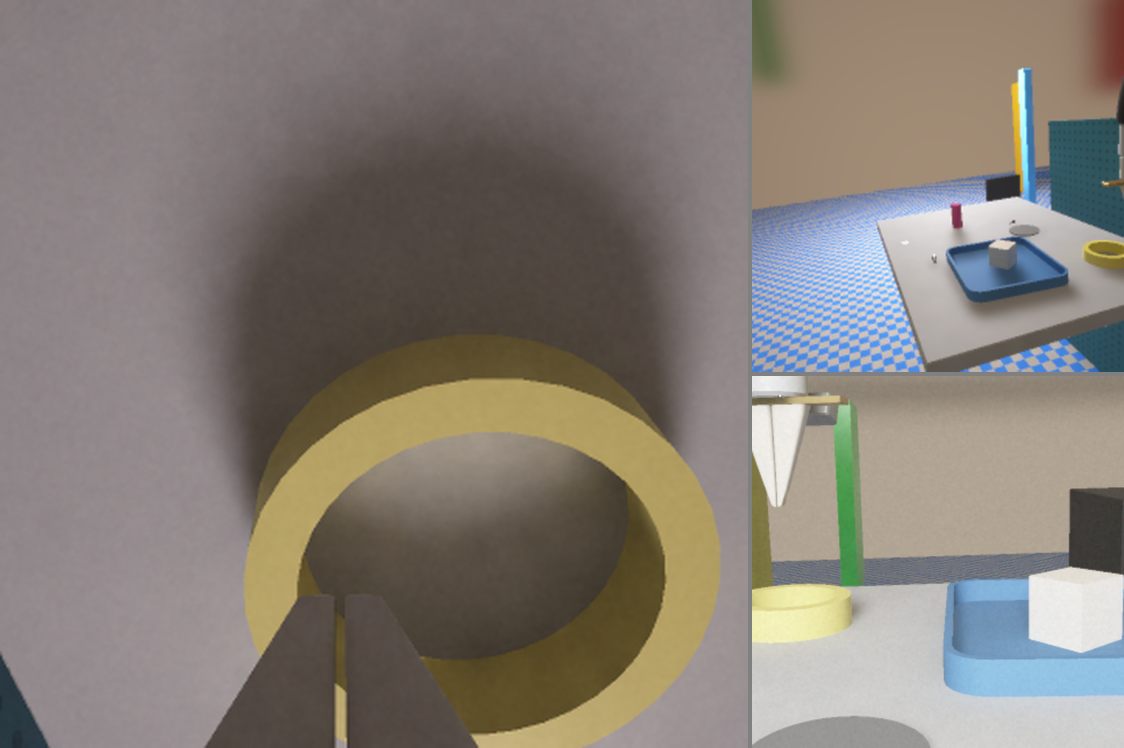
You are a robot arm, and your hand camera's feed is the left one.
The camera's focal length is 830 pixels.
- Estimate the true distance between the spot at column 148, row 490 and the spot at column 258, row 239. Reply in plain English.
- That's roughly 65 mm.
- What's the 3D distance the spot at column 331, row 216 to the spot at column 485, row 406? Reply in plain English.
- I get 48 mm.
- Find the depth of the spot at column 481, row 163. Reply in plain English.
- The depth is 163 mm.
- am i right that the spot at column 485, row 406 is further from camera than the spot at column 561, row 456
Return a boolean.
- False
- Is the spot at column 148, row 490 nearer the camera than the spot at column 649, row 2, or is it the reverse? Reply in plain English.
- It's the spot at column 649, row 2.
